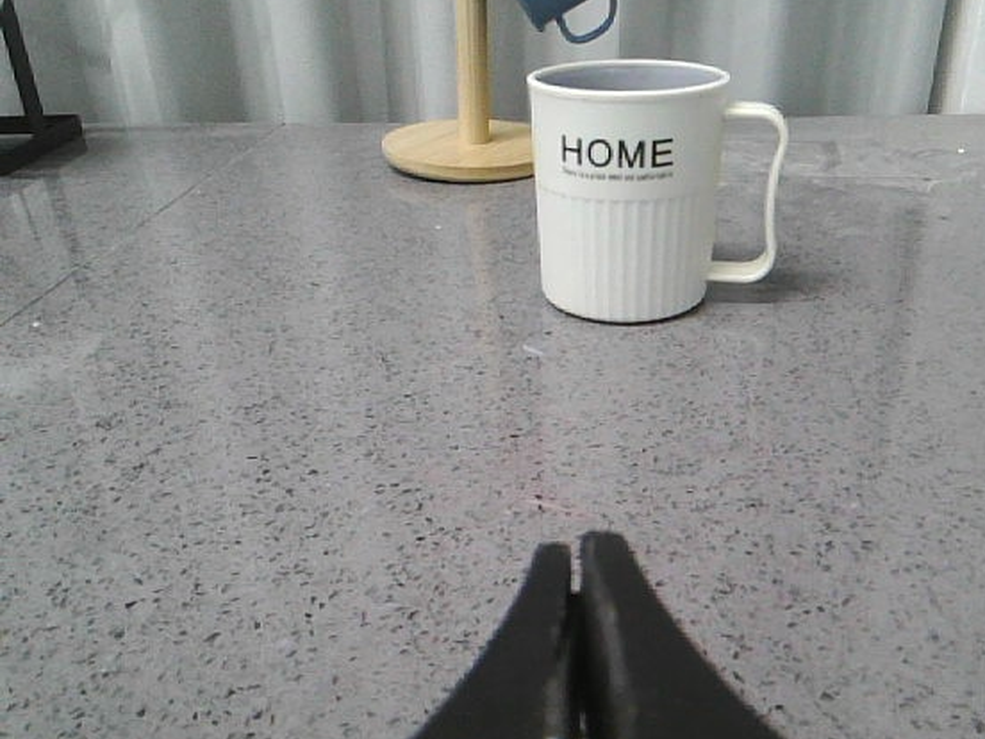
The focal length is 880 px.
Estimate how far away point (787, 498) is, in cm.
27.2
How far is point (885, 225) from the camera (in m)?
0.503
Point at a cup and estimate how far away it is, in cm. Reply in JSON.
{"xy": [629, 190], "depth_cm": 35.5}
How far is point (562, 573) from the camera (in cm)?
10.2
